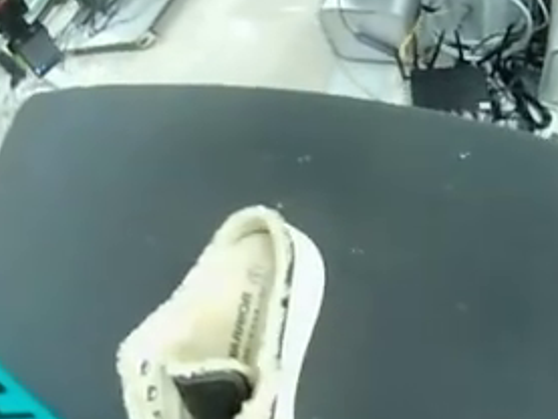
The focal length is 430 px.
(1) Check if pixel (113, 154) is closer to camera than the shoe seen at (224, 381).
1. Yes 2. No
Solution: 2
(2) Quick one: pixel (228, 343) nearer the lens than pixel (172, 381)?
1. Yes 2. No
Solution: 2
(3) Estimate the camera's range to pixel (246, 301).
1. 545 mm 2. 1007 mm 3. 295 mm
Solution: 3
